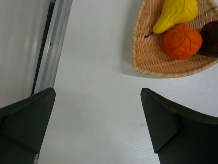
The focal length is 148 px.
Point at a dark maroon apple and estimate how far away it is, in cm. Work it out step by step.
Location: (215, 38)
Endpoints: (211, 21), (211, 57)
Apparent size = 57 − 21 = 36 px
Actual size ≈ 6.7 cm
Depth = focal length × actual size / apparent size = 148 × 6.7 / 36 = 27.5 cm
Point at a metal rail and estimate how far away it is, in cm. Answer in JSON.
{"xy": [53, 38], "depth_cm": 32.5}
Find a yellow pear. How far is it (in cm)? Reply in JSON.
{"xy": [176, 10], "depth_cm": 26.8}
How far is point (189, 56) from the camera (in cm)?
27.4
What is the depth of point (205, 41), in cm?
27.3
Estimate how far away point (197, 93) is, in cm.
32.9
